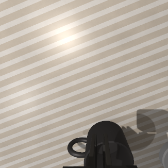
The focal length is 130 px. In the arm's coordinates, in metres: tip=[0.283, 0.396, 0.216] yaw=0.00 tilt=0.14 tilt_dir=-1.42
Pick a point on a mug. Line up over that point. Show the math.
Mug: at (115, 149)
Spot straight below the gripper: (97, 99)
Offset right in the image ~ 0.043 m
Offset up in the image ~ -0.127 m
Image right, in the arm's axes = (cos(yaw), sin(yaw)) = (cos(0.00), sin(0.00)) = (1.000, 0.000)
Image up, in the arm's axes = (-sin(yaw), cos(yaw)) = (0.000, 1.000)
Move = offset right * image right + offset up * image up = 0.043 * (1.000, 0.000) + (-0.127) * (0.000, 1.000) = (0.043, -0.127) m
Target = tip + move = (0.283, 0.396) + (0.043, -0.127) = (0.326, 0.269) m
Length of the move = sqrt(0.043**2 + (-0.127)**2) = 0.134 m
Already lined up (within 0.02 m)? 0.134 >= 0.02, so no
